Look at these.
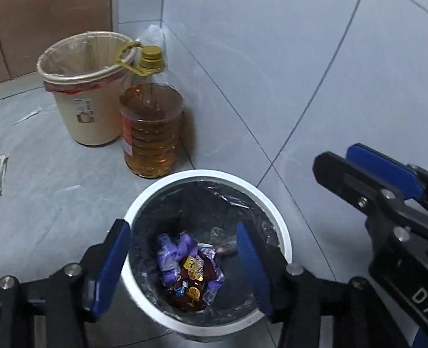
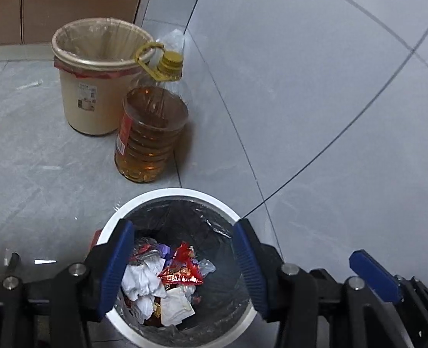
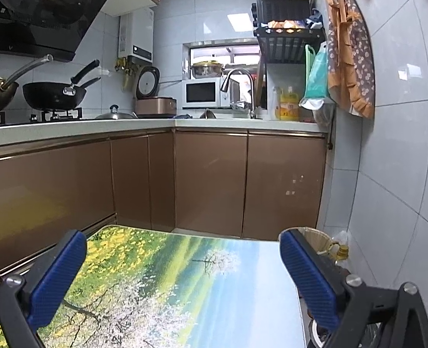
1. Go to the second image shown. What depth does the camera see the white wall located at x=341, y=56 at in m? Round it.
The camera is separated from the white wall located at x=341, y=56 by 0.23 m.
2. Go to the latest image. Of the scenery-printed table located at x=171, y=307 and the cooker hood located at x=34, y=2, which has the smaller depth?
Between the cooker hood located at x=34, y=2 and the scenery-printed table located at x=171, y=307, the nearer to the camera turns out to be the scenery-printed table.
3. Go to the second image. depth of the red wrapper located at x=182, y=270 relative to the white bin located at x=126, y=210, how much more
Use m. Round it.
The depth of the red wrapper located at x=182, y=270 exceeds that of the white bin located at x=126, y=210 by 0.08 m.
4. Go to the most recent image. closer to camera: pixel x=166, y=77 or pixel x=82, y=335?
The nearer to the camera, of pixel x=166, y=77 and pixel x=82, y=335, is pixel x=82, y=335.
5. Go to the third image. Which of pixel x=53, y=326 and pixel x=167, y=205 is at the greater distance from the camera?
Between pixel x=167, y=205 and pixel x=53, y=326, the one that lies farther from the camera is pixel x=167, y=205.
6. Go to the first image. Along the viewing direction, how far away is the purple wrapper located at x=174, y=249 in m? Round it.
Seen from the camera, the purple wrapper located at x=174, y=249 lies at a depth of 0.43 m.
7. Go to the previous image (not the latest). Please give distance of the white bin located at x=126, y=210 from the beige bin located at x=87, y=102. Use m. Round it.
The white bin located at x=126, y=210 and the beige bin located at x=87, y=102 sit about 0.36 m from each other.
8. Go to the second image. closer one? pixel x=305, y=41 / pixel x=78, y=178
Comparing how far pixel x=305, y=41 and pixel x=78, y=178 are from the camera, the nearer is pixel x=305, y=41.
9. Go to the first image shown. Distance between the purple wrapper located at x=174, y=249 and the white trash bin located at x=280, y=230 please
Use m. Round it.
distance from the purple wrapper located at x=174, y=249 to the white trash bin located at x=280, y=230 is roughly 0.20 m
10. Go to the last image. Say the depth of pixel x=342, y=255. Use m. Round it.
From the lens, pixel x=342, y=255 is about 0.80 m away.
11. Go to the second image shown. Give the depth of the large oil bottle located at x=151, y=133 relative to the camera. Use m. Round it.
The large oil bottle located at x=151, y=133 lies at roughly 0.48 m from the camera.
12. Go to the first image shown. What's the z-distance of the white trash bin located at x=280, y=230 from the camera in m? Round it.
The camera is separated from the white trash bin located at x=280, y=230 by 0.35 m.
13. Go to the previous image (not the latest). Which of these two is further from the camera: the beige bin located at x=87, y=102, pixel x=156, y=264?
Comparing pixel x=156, y=264 and the beige bin located at x=87, y=102, the more distant object is the beige bin located at x=87, y=102.
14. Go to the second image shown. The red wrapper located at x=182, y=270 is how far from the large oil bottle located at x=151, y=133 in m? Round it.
The distance from the large oil bottle located at x=151, y=133 to the red wrapper located at x=182, y=270 is 0.28 m.
